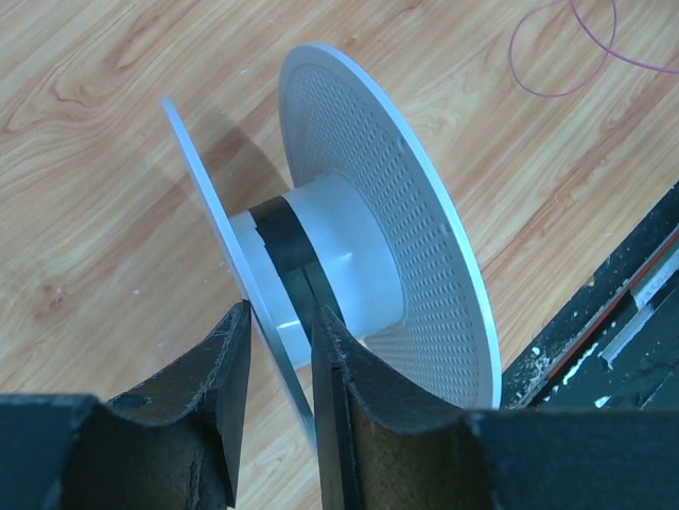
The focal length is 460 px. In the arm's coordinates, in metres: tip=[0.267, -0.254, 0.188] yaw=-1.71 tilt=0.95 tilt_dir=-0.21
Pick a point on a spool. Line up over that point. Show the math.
Spool: pixel (353, 244)
Where the gripper would land: (273, 308)
Error right in the picture: about 0.032 m
Error up in the picture: about 0.026 m
Picture right, in the arm's axes = (cos(yaw), sin(yaw)) = (cos(-1.71), sin(-1.71)) = (-0.139, -0.990)
Picture up, in the arm's axes = (-sin(yaw), cos(yaw)) = (0.990, -0.139)
Move = error right * picture right + error up * picture up = 0.032 * (-0.139, -0.990) + 0.026 * (0.990, -0.139) = (0.021, -0.035) m
Goal = tip + move = (0.267, -0.254) + (0.021, -0.035) = (0.288, -0.289) m
Distance to move = sqrt(0.021^2 + (-0.035)^2) = 0.041 m
Lined up to begin with (within 0.02 m)? 0.041 >= 0.02, so no
